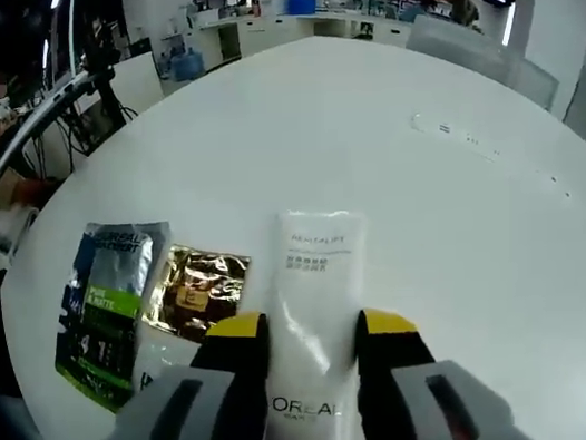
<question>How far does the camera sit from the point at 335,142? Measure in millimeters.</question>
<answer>The camera is 220 mm from the point at 335,142.</answer>
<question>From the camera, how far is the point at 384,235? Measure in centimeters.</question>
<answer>About 15.2 cm.</answer>
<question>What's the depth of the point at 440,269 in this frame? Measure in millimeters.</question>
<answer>Roughly 131 mm.</answer>
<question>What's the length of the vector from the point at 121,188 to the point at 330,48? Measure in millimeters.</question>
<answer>604 mm</answer>
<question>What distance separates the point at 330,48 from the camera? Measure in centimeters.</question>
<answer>It's 51.1 cm away.</answer>
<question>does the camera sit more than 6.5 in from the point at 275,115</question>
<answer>yes</answer>
